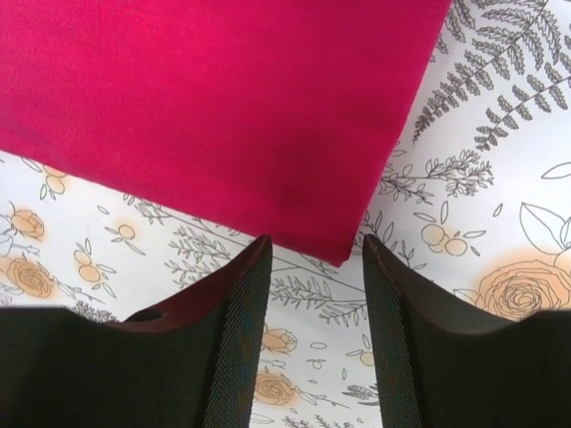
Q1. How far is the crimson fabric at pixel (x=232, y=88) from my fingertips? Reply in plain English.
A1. The straight-line distance between the gripper tips and the crimson fabric at pixel (x=232, y=88) is 6.4 cm.

